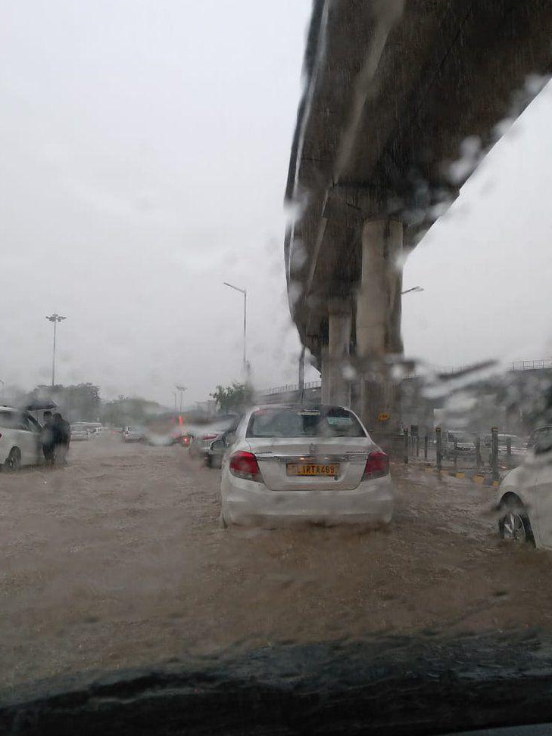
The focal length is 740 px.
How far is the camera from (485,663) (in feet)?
8.11

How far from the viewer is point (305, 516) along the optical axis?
20.1ft

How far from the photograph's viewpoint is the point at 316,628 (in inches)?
151

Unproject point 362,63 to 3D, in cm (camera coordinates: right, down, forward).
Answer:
(141, -495, 1219)

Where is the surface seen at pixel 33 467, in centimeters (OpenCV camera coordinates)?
(-434, 178, 1319)

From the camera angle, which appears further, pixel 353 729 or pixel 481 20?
pixel 481 20

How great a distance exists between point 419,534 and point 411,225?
1618cm

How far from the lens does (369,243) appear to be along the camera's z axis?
65.3ft

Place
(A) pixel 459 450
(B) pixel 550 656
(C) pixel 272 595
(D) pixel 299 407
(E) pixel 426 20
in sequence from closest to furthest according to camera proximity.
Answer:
(B) pixel 550 656
(C) pixel 272 595
(D) pixel 299 407
(E) pixel 426 20
(A) pixel 459 450

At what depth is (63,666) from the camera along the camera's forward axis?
10.5 feet

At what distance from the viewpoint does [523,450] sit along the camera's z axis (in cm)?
634

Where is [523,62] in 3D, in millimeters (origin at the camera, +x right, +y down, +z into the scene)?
(3850, -4753, 11652)

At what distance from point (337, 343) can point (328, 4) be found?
793 inches

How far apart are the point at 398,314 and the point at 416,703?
18.6 metres

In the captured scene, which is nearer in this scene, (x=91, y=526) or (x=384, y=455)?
(x=384, y=455)

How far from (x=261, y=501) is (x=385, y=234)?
1497 centimetres

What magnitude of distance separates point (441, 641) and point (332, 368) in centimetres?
2989

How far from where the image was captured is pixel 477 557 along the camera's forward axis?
5.83 meters

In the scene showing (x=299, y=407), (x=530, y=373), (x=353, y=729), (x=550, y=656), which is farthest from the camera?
(x=299, y=407)

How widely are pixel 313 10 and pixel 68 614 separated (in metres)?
9.78

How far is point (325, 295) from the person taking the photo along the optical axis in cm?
2952

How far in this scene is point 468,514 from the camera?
8156 mm

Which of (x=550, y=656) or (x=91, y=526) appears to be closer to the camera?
(x=550, y=656)
